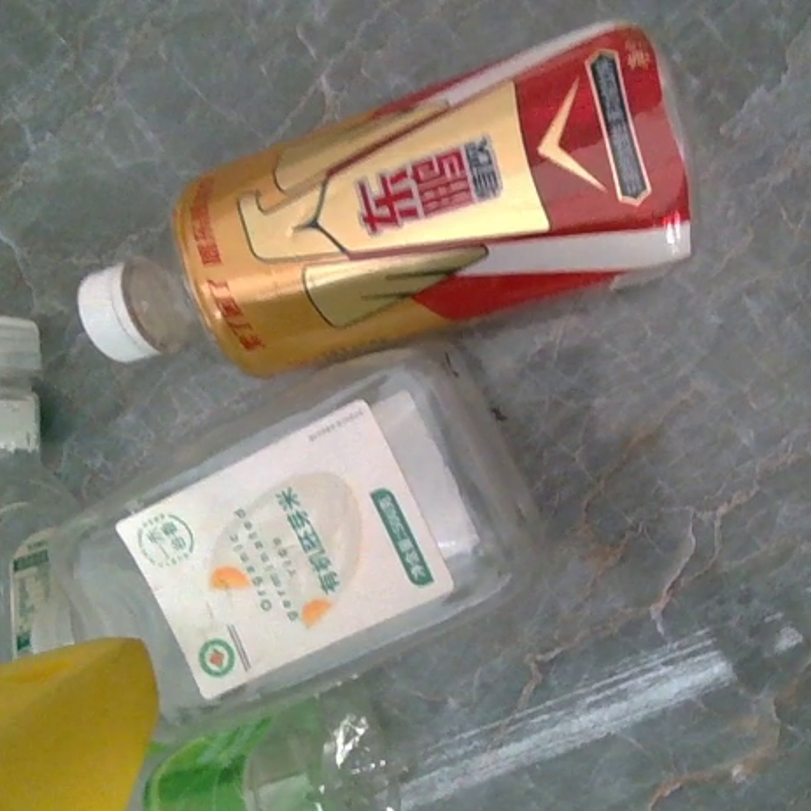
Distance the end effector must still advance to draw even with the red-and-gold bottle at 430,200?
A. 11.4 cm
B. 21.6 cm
A. 11.4 cm
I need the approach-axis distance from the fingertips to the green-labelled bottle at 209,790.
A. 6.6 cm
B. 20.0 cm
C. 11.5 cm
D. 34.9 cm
A. 6.6 cm
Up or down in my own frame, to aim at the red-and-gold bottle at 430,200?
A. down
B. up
B. up
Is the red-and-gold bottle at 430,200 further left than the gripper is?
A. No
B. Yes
B. Yes
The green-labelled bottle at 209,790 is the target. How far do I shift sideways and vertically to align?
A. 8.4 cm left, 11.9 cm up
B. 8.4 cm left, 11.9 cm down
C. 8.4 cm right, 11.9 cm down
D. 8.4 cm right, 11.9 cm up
B. 8.4 cm left, 11.9 cm down
